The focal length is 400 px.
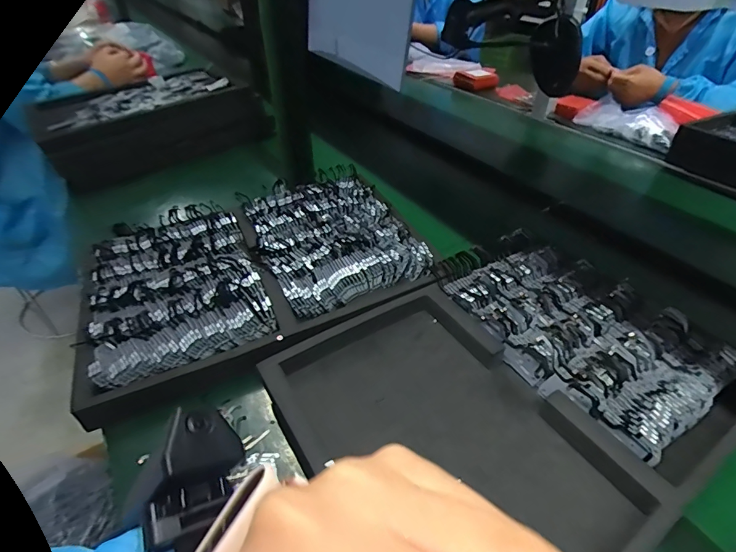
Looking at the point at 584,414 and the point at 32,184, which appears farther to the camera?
the point at 32,184

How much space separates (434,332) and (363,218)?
0.213m

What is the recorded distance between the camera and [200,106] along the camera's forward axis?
836 millimetres

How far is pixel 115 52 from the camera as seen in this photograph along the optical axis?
3.445ft

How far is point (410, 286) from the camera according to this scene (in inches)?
19.40

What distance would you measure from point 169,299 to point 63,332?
125.9cm

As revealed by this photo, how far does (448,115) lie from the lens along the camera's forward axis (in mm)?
1261

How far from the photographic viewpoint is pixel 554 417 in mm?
364

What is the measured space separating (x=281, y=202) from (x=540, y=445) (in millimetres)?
481

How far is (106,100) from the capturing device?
0.826 meters

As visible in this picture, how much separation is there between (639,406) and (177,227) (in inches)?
23.48

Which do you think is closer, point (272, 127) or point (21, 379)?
point (272, 127)

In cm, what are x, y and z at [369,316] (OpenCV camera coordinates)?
(0.2, 4.5, 44.9)

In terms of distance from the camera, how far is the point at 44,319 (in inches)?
55.35

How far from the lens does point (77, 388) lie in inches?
15.51

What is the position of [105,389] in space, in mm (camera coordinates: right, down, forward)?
(-261, 113, 401)

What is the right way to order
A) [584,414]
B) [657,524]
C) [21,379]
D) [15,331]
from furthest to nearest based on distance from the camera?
1. [15,331]
2. [21,379]
3. [584,414]
4. [657,524]

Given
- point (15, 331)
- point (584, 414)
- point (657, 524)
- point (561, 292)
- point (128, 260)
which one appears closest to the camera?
point (657, 524)

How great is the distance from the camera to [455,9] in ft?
2.881

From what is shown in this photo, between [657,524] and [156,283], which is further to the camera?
[156,283]

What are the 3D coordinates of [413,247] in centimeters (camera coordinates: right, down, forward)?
(6.0, -3.8, 53.4)

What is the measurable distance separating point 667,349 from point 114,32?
1.518m

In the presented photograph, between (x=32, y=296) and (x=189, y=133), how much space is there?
3.449 ft
